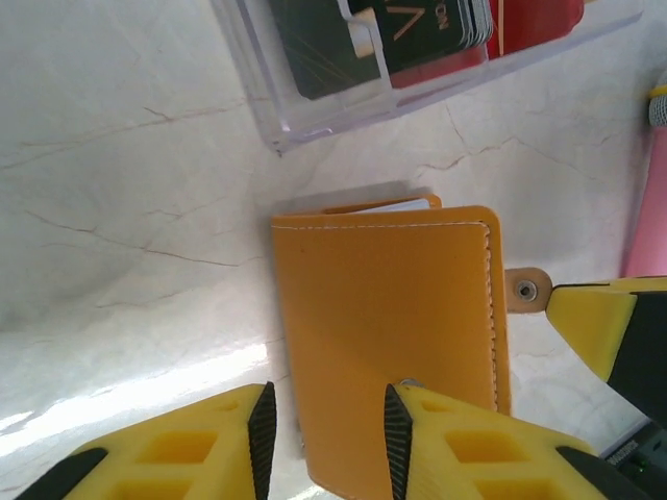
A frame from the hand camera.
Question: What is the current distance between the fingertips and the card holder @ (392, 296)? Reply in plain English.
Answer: Distance from the claw tips to the card holder @ (392, 296) is estimated at 3.7 centimetres.

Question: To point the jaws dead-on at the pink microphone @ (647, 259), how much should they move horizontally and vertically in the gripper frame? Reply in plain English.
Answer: In the end effector's frame, pointing the fingers straight at the pink microphone @ (647, 259) calls for a shift of 22.3 centimetres to the right and 5.7 centimetres down.

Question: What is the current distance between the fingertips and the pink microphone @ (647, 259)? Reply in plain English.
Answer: Distance from the claw tips to the pink microphone @ (647, 259) is estimated at 29.4 centimetres.

